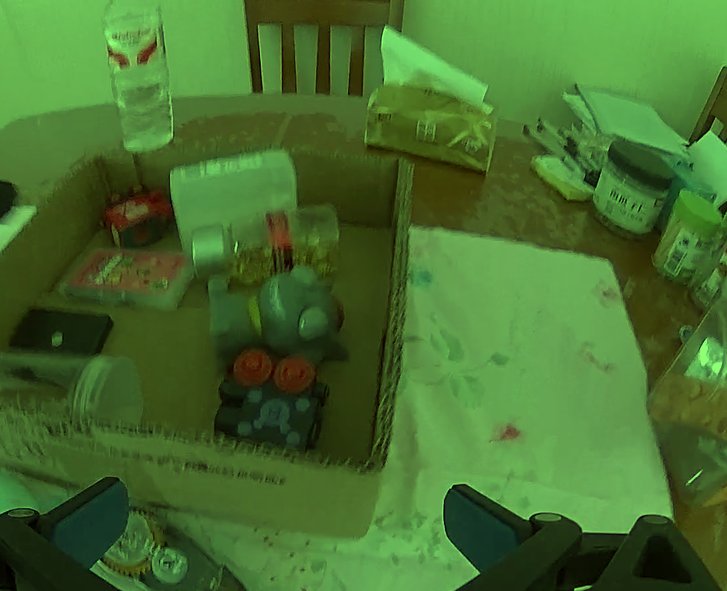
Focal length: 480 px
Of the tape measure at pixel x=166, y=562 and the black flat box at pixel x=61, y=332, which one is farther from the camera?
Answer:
black flat box
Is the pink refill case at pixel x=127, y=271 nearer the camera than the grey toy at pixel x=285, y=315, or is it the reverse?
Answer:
grey toy
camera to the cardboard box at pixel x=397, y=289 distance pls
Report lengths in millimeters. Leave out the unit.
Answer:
237
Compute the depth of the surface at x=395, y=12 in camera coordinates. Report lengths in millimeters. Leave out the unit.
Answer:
1037
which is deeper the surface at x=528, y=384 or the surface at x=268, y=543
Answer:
surface at x=528, y=384
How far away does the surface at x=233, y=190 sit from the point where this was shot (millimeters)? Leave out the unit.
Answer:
309
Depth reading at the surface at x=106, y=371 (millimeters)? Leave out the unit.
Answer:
201
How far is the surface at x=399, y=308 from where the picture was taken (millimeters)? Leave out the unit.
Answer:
223
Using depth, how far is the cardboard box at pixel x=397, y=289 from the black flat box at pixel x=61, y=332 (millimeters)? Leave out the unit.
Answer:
205
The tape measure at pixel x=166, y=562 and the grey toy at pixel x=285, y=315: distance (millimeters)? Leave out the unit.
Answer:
134
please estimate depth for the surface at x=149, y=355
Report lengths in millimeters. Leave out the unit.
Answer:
271
